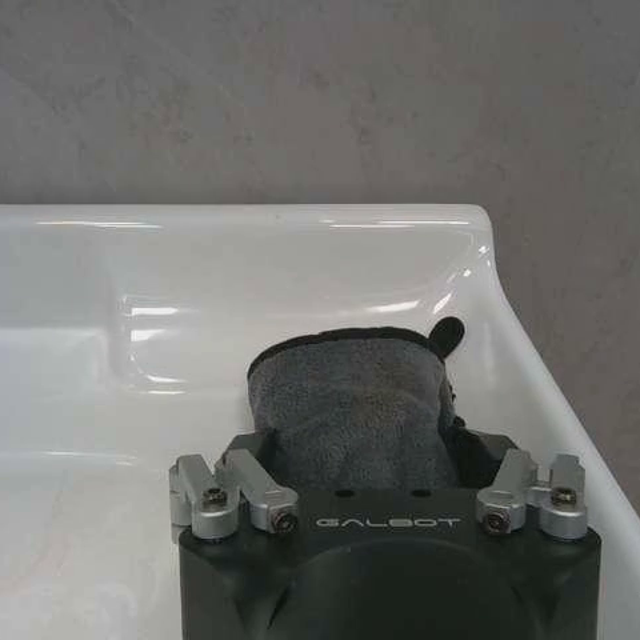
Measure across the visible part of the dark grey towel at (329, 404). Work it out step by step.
Actual span: about 8.6 cm
Endpoints: (250, 404), (451, 404)
Span in the image = 451 - 250 = 201 px
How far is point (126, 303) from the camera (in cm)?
29.5
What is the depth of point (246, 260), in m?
0.29
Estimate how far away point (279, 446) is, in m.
0.19
